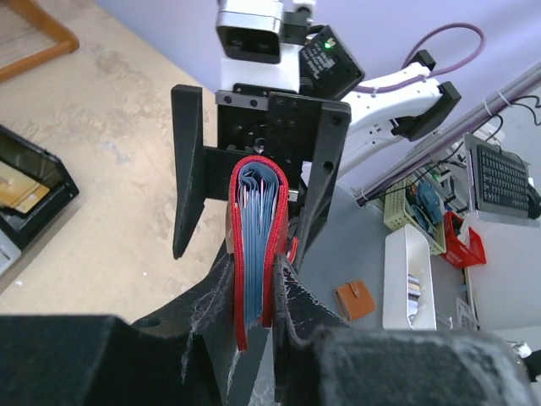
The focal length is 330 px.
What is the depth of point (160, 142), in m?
0.696
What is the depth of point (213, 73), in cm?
88.4
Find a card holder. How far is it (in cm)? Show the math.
Location: (356, 302)
Endpoints: (345, 283), (362, 317)
Apparent span = sqrt((362 - 345)^2 + (317 - 283)^2) = 38 px
Real span: about 8.3 cm
Depth = focal length * real span / apparent span = 330 * 8.3 / 38 = 72.1 cm
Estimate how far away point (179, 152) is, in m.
0.237
